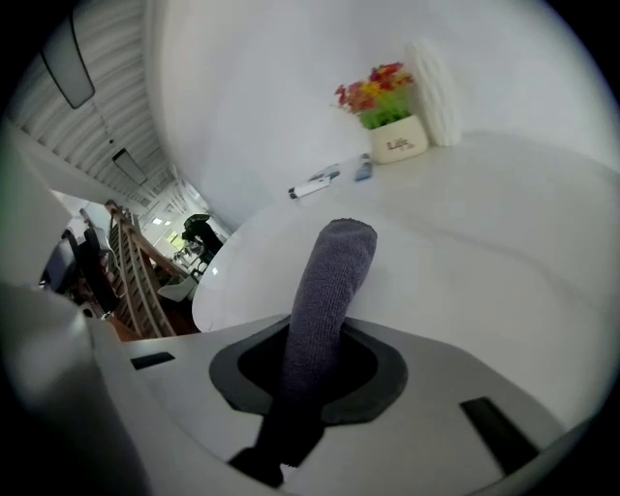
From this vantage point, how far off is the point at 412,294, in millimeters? 101 millimeters
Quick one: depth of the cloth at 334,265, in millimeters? 94 millimeters
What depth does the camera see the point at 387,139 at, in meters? 0.232 meters
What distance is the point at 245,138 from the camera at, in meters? 0.599 meters
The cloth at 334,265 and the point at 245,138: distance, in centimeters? 82.0 centimeters
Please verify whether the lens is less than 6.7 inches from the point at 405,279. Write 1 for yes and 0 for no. 1
